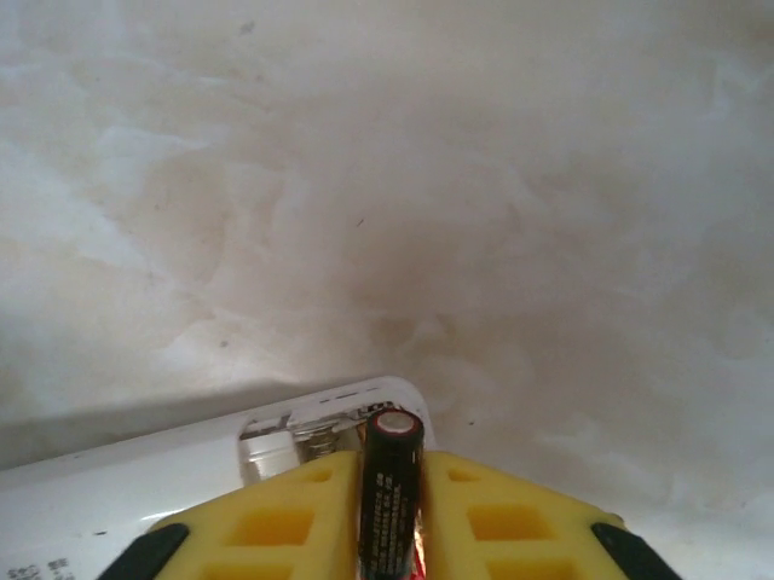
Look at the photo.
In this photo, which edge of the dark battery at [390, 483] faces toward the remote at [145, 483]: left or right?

Left.

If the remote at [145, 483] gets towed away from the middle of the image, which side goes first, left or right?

Left.

